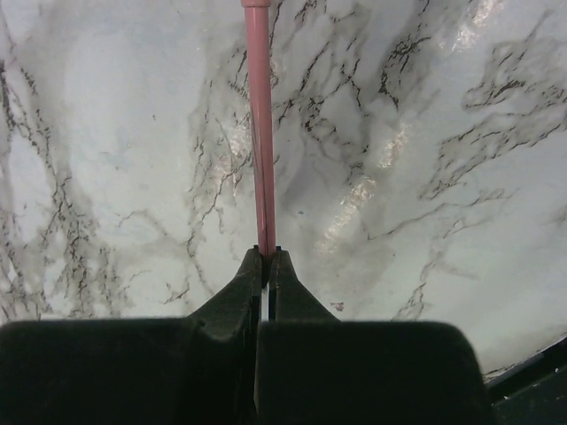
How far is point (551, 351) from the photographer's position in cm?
18.9

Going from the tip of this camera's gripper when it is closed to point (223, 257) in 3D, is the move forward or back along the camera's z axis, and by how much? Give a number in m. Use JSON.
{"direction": "forward", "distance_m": 0.044}

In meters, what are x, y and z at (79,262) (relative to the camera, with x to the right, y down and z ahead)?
(-0.130, 0.030, 0.216)

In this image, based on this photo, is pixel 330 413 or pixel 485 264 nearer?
pixel 330 413

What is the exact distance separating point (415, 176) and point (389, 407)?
0.133m

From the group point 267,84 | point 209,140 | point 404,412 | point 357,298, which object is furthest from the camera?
point 357,298

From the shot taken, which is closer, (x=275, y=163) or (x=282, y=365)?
(x=282, y=365)

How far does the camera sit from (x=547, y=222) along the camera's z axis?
0.150m

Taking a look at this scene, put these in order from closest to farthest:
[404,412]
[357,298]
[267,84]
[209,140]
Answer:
[404,412], [267,84], [209,140], [357,298]

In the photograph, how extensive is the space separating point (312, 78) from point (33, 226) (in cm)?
18.6

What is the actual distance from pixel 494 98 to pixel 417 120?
0.091 ft

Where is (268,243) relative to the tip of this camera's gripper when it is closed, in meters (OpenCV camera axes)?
(-0.001, -0.008, -0.010)

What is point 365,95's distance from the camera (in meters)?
0.136

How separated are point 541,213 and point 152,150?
0.582 feet

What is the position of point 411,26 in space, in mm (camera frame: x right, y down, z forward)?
(44, -66, 121)

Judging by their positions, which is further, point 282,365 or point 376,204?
point 376,204

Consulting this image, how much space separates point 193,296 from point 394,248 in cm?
12.4

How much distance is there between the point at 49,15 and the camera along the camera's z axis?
0.140 m

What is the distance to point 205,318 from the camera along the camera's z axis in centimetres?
7.9

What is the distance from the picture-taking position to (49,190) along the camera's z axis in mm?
189

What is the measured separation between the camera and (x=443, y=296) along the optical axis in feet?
0.595

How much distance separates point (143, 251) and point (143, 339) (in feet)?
0.599

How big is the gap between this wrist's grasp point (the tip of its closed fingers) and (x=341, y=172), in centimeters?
4.9

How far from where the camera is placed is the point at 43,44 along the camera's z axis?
5.77 inches

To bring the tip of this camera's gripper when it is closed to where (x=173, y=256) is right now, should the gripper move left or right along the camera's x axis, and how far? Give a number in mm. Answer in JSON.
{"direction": "left", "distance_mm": 59}

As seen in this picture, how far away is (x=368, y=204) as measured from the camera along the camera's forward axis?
0.527 ft

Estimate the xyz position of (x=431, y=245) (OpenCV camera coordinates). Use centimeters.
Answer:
(7.0, 1.5, 16.7)
